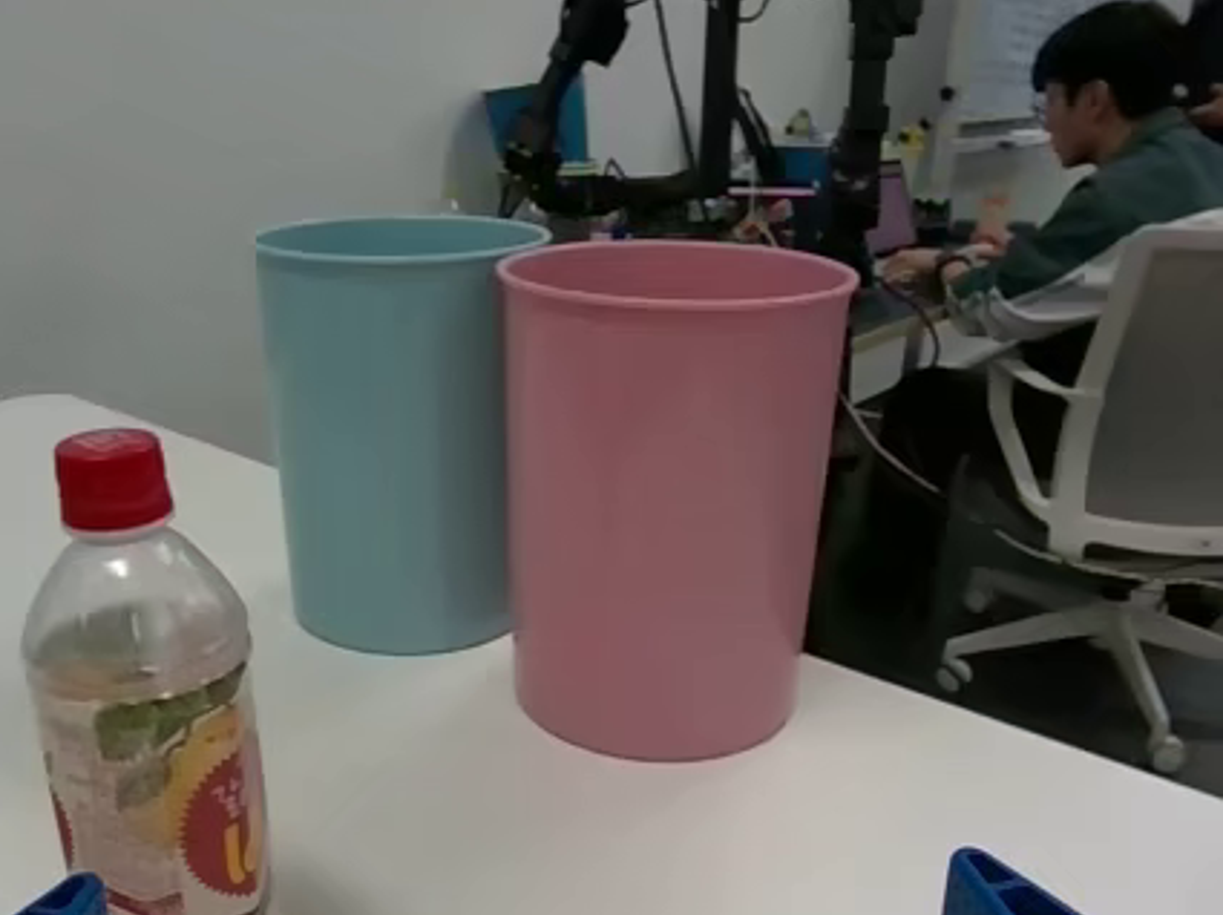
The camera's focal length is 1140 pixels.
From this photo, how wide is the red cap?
3 centimetres
